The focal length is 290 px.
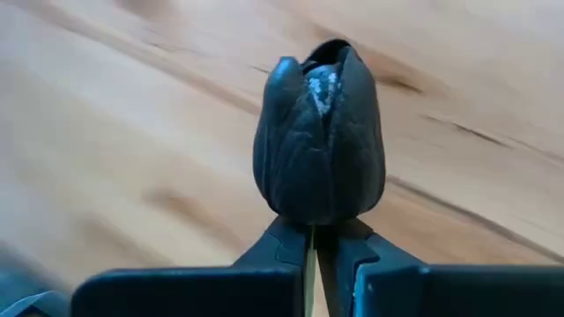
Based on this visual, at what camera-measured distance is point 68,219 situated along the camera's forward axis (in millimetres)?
211

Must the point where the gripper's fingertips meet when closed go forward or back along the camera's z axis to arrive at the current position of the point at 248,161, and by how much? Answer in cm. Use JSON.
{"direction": "forward", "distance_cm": 4.3}

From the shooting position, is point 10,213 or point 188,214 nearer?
point 188,214

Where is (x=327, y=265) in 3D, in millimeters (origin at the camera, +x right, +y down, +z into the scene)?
(11, 31, 82)

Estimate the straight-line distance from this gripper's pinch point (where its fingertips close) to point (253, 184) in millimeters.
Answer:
57

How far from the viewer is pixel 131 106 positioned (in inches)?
6.35

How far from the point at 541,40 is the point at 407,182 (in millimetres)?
72

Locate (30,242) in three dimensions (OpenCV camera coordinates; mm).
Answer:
(-215, 70, 236)

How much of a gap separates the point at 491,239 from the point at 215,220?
0.474ft

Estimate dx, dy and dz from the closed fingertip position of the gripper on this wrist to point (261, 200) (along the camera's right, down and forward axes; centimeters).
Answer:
(-2.5, 0.5, 5.1)

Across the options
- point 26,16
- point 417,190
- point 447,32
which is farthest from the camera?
point 26,16

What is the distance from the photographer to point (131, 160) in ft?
0.574

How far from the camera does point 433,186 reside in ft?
0.428

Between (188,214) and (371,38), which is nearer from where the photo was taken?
(371,38)

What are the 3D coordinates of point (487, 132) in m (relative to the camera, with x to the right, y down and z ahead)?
(0.083, -0.011, 0.117)

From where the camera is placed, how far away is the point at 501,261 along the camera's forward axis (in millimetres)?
133

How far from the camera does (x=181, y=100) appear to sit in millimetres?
151

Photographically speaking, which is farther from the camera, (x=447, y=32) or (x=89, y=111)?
(x=89, y=111)

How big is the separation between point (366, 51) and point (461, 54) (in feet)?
0.119

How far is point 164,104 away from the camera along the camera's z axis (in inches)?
6.10

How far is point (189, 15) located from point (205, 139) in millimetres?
61

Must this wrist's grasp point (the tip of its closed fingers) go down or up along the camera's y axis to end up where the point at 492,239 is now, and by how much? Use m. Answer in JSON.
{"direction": "down", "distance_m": 0.019}

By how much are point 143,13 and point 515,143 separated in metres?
0.179

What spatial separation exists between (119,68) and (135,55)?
14mm

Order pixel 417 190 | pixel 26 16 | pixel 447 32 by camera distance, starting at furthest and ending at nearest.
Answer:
1. pixel 26 16
2. pixel 417 190
3. pixel 447 32

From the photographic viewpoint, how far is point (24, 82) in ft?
0.583

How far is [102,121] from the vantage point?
0.170 m
